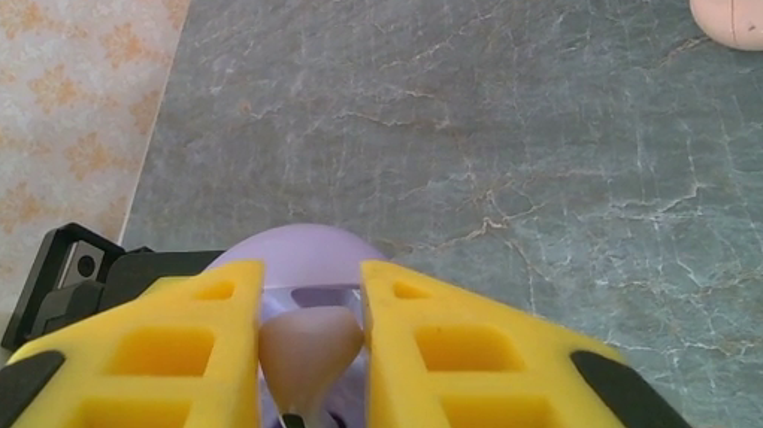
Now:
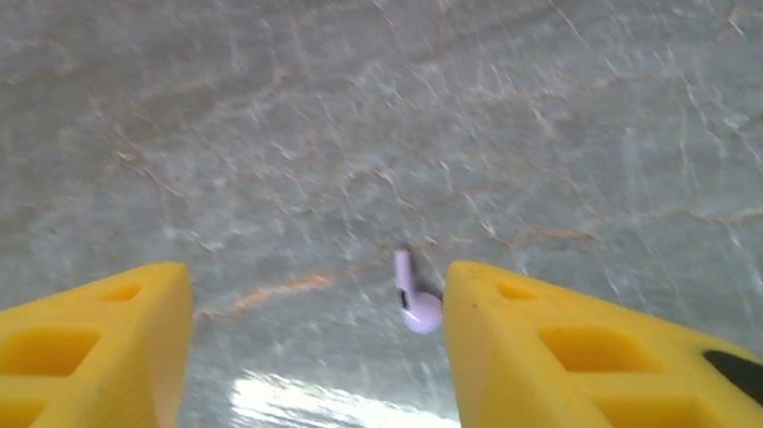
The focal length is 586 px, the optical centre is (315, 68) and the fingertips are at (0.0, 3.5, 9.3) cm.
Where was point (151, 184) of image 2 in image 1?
[519, 260]
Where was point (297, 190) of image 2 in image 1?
[706, 324]
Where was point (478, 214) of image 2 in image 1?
out of view
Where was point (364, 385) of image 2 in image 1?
out of view
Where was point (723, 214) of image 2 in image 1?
out of view
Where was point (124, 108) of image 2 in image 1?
[500, 176]
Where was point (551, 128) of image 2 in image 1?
out of view
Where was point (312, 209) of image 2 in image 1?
[724, 352]
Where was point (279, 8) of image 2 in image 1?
[708, 112]
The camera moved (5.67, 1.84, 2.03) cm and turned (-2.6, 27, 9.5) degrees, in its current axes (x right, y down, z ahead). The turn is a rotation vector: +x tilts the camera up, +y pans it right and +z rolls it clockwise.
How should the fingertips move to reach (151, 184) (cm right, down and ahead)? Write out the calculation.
Match in image 1: (519, 260)
Lens distortion: small
Corrected for the turn = (519, 260) rotated by (2.6, -27, -9.5) degrees = (260, 209)
Parallax in x = 260 - 151 = 109 px
Pixels from centre = 260 - 315 = -55 px
Depth = (focal length · move right - pixels from centre · move ahead) / parallax = (586 · 5.67 - (-55) · 2.03) / 109 = (3322.62 - (-111.65)) / 109 = 3434.27 / 109 = 31.5 cm
Right of the camera = (x - centre x) · depth / focal length = (151 - 315) · 31.5 / 586 = -8.8 cm
Down from the camera = (y - centre y) · depth / focal length = (184 - 68) · 31.5 / 586 = 6.2 cm
From the fingertips = (right, down, depth) - fingertips = (-8.8, 6.2, 31.5) - (0.0, 3.5, 9.3) = (-8.8, 2.7, 22.2) cm
If I closed now, would that point be between the fingertips? no
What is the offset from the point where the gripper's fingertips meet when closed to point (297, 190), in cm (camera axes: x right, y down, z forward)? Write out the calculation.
Match in image 1: (706, 324)
Lens distortion: small
Corrected for the turn = (706, 324) rotated by (2.6, -27, -9.5) degrees = (408, 217)
Parallax in x = 408 - 297 = 111 px
Pixels from centre = 408 - 315 = 93 px
Depth = (focal length · move right - pixels from centre · move ahead) / parallax = (586 · 5.67 - 93 · 2.03) / 111 = (3322.62 - 188.79) / 111 = 3133.83 / 111 = 28.2 cm
Right of the camera = (x - centre x) · depth / focal length = (297 - 315) · 28.2 / 586 = -0.9 cm
Down from the camera = (y - centre y) · depth / focal length = (190 - 68) · 28.2 / 586 = 5.9 cm
From the fingertips = (right, down, depth) - fingertips = (-0.9, 5.9, 28.2) - (0.0, 3.5, 9.3) = (-0.9, 2.4, 18.9) cm
If I closed now, would that point be between the fingertips? no
